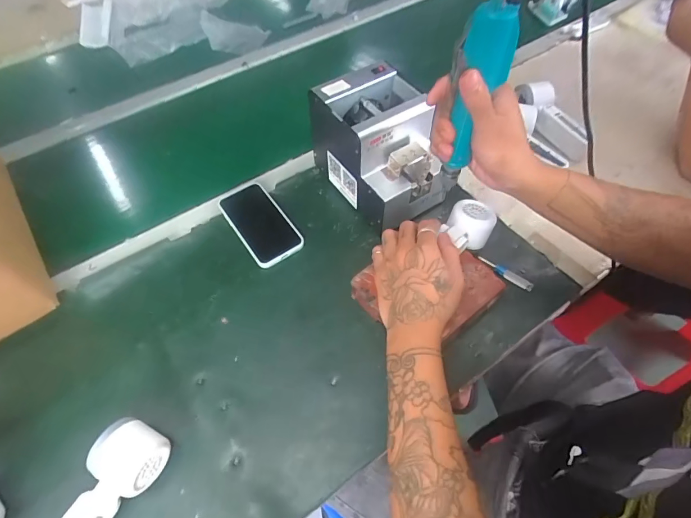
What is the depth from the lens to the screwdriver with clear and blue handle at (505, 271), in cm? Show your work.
Opposite edges: (477, 257), (532, 288)
Physical size parallel to the image plane ≈ 8.5 cm
Size in the image = √((532 − 477)² + (288 − 257)²) = 63 px
Focal length ≈ 400 px
Distance = focal length × physical size / size in the image = 400 × 8.5 / 63 = 54.0 cm
